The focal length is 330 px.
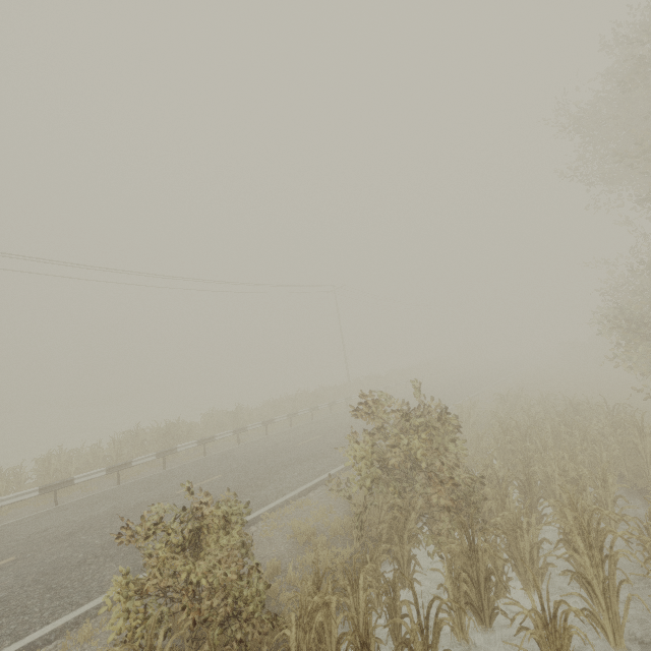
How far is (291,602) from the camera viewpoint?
614 centimetres

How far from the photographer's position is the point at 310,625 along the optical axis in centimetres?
469

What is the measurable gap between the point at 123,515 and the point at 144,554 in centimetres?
622

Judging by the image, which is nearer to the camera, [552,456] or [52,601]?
[52,601]

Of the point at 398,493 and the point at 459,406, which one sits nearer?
the point at 398,493

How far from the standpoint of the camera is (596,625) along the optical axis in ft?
16.2

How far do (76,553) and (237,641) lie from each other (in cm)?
605

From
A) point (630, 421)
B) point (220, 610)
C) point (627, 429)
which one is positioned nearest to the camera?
point (220, 610)

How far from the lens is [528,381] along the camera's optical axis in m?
27.9

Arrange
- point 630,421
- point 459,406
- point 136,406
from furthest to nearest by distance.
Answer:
1. point 136,406
2. point 459,406
3. point 630,421

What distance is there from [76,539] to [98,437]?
24.5m

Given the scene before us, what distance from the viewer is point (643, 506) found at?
8469mm

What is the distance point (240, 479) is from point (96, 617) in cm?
593

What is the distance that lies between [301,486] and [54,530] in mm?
7263

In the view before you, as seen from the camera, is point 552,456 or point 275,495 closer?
point 552,456

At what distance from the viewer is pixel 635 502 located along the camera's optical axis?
8664mm
